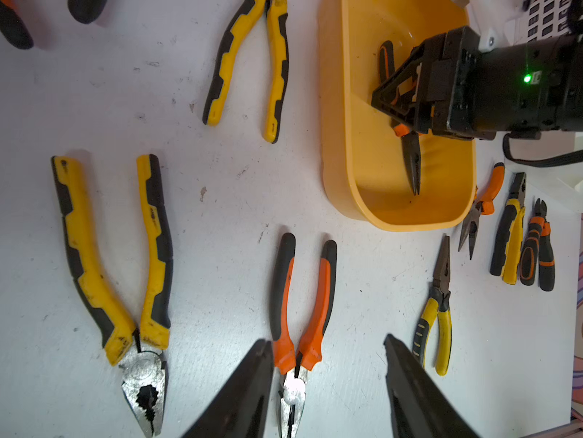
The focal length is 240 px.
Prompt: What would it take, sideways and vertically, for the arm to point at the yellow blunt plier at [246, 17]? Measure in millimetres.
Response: 64 mm left, 132 mm up

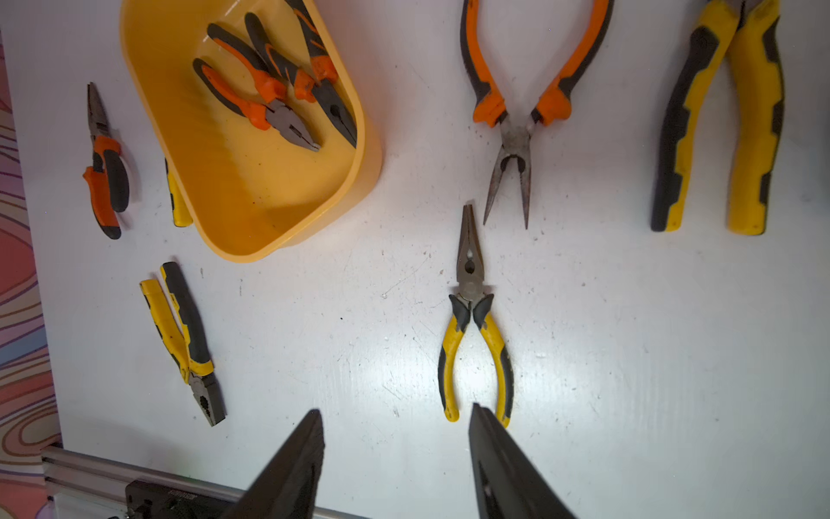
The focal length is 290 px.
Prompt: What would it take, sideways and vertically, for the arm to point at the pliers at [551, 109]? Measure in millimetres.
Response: 97 mm right, 85 mm up

